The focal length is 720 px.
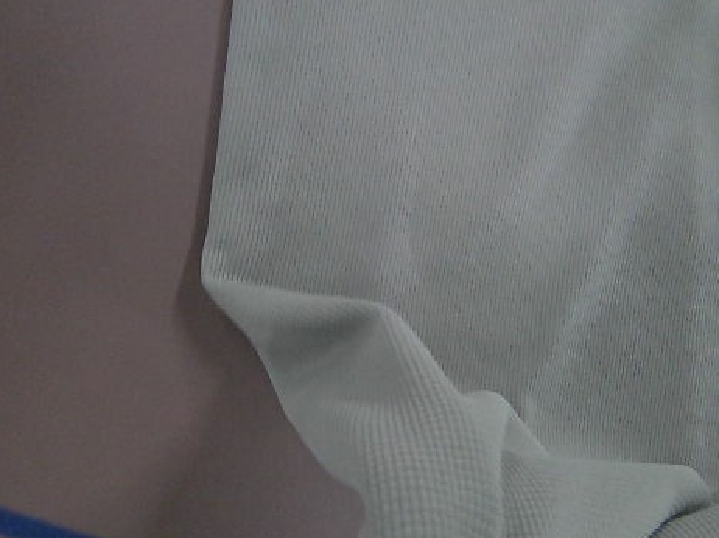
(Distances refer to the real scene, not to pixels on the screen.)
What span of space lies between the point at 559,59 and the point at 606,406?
154 millimetres

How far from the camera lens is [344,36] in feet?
0.99

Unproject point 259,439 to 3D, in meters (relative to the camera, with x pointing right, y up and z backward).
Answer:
(-0.041, -0.069, -0.296)

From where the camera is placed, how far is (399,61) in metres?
0.30

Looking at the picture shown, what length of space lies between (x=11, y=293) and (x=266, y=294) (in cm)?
9.7

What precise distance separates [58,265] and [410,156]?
0.15 metres

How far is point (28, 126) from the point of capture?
28.4cm

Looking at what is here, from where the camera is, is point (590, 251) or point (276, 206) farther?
point (590, 251)

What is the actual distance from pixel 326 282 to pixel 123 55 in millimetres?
120

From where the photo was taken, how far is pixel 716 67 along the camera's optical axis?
32.8cm

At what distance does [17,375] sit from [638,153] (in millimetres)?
275

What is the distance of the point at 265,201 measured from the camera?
11.60 inches

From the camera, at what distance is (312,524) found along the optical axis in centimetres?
29.8

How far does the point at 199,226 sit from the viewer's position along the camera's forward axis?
0.961ft

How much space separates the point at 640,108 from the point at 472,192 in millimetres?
89

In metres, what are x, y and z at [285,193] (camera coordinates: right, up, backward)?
(-0.030, 0.031, -0.296)

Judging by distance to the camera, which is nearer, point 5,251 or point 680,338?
point 5,251

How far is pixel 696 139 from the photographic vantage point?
326mm

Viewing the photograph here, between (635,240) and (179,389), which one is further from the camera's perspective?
(635,240)

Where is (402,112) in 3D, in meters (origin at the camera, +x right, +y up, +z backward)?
(0.018, 0.066, -0.304)

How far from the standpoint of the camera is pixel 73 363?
0.28m
